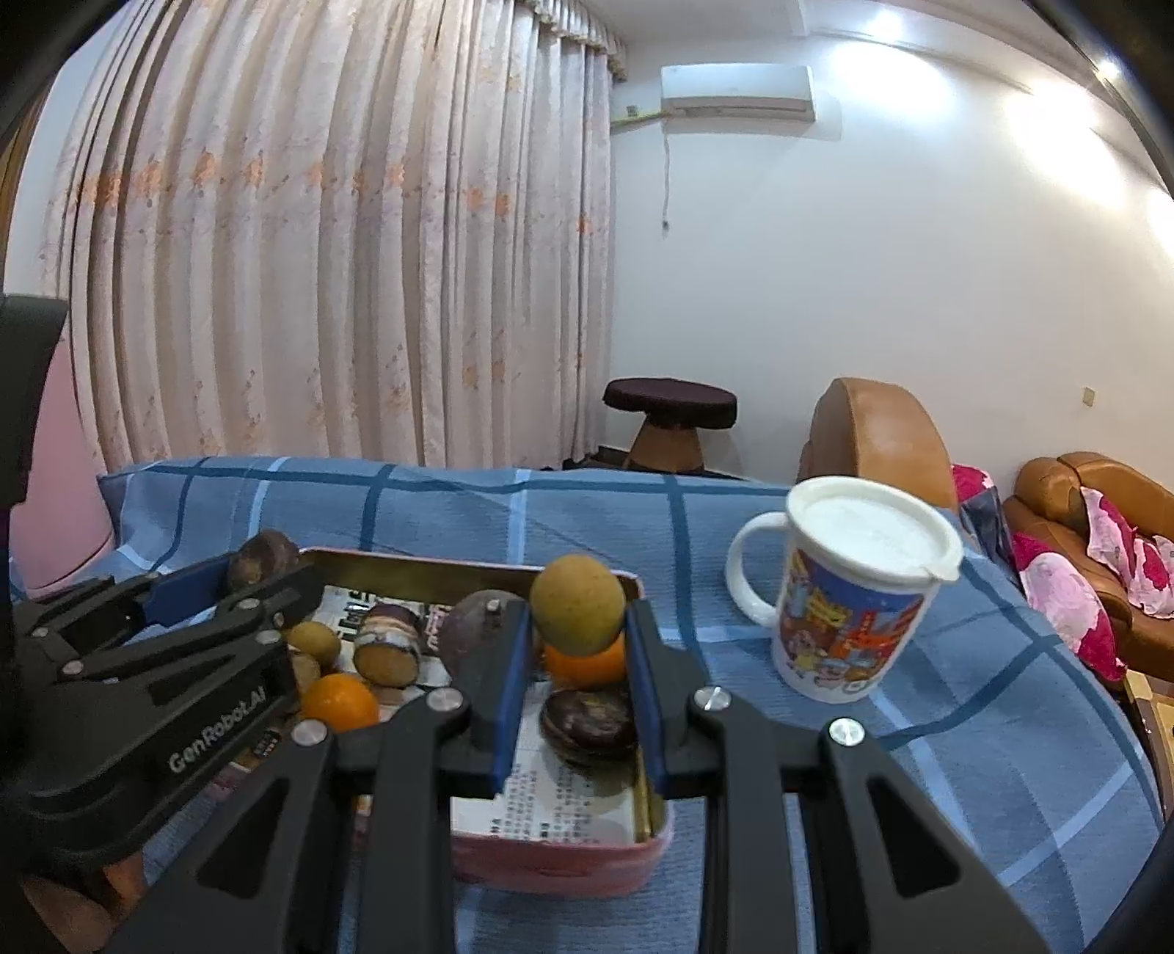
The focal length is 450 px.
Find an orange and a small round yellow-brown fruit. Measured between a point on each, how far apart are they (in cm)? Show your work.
Orange: at (340, 700), depth ≈ 15.6 cm
Small round yellow-brown fruit: at (577, 597), depth ≈ 11.3 cm
Offset across the image ≈ 11.3 cm
Depth offset = 15.6 − 11.3 = 4.3 cm
Distance = √(offset across the image² + depth offset²) = √(11.3² + 4.3²) = 12.1 cm
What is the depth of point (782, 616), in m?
0.213
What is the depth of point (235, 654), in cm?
7.7
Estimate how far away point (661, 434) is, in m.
1.992
